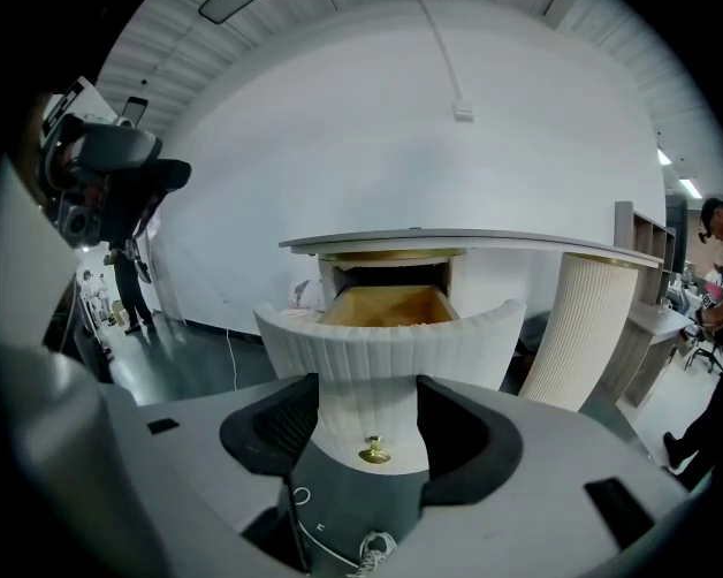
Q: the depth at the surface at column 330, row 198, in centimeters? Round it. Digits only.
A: 79
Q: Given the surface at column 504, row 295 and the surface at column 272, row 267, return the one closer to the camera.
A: surface at column 504, row 295
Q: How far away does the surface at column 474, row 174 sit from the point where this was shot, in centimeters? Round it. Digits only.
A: 60
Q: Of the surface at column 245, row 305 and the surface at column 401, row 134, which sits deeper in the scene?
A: surface at column 245, row 305
